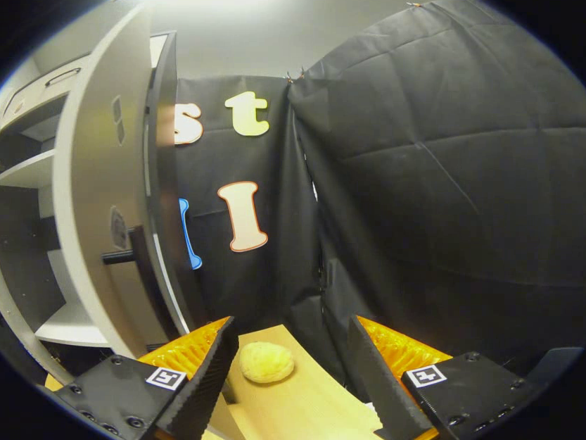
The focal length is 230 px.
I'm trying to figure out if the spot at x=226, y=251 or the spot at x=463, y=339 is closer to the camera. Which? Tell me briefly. The nearer one is the spot at x=463, y=339.
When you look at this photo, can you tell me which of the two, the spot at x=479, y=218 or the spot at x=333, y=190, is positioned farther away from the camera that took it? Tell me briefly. The spot at x=333, y=190 is more distant.
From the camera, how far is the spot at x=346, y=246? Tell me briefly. Close to 87.0 cm.
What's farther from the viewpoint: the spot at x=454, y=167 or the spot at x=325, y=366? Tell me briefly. The spot at x=325, y=366 is the farther one.
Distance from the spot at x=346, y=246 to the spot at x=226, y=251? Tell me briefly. 48.3 cm or so.
